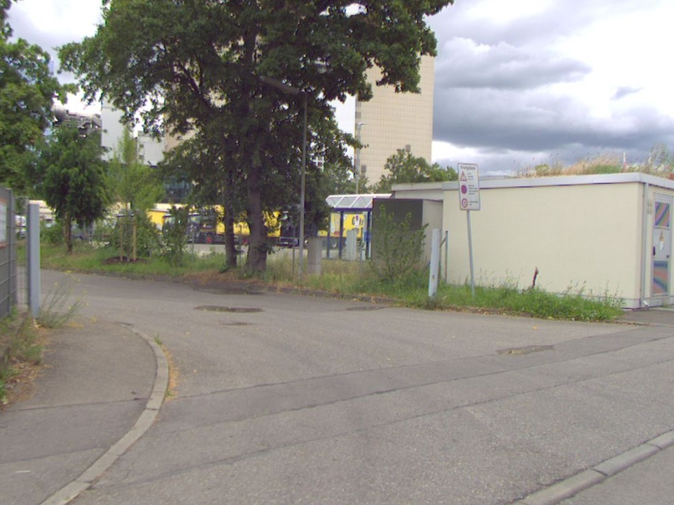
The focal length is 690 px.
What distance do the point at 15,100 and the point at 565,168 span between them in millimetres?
24193

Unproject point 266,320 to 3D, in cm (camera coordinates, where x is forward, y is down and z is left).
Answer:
(1109, 106, 116)

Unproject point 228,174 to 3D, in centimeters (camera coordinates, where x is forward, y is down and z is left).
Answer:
(2064, -227, 329)

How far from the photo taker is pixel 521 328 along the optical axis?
12.0 metres

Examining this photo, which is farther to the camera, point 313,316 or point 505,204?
point 505,204

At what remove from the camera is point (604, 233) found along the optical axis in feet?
53.1

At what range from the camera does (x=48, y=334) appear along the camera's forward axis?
25.4ft

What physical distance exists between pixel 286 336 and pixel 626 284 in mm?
9323

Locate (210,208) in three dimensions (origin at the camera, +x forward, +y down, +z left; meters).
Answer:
(21.24, -1.31, 3.95)

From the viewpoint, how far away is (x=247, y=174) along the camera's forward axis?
1925 cm

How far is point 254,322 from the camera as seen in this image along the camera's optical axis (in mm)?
10878

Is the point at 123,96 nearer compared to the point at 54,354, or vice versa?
the point at 54,354

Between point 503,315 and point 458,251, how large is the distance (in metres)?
4.62

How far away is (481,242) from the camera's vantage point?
18.1m

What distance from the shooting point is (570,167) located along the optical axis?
17.2 meters

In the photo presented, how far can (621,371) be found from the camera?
28.4 ft

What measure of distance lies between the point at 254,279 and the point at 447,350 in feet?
35.5

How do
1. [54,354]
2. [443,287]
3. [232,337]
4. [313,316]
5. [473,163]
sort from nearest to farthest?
[54,354]
[232,337]
[313,316]
[473,163]
[443,287]

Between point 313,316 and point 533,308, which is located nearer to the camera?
point 313,316

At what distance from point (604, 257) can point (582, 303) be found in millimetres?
2114

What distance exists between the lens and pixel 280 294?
1663 centimetres

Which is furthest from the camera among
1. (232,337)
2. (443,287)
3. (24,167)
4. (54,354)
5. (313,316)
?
(24,167)

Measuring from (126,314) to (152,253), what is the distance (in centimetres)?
1566
